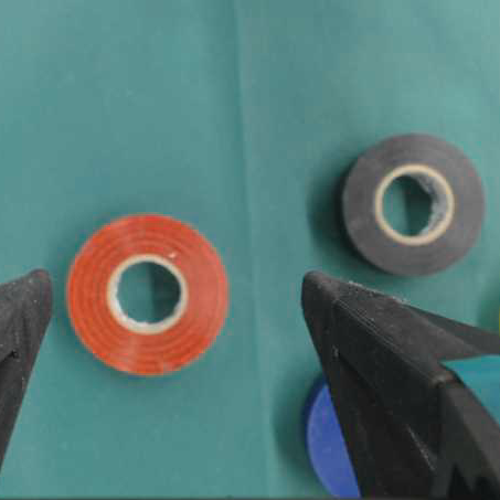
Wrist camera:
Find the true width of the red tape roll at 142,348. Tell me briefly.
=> It's about 0.074m across.
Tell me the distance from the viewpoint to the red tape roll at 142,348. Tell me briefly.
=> Maybe 0.326m.
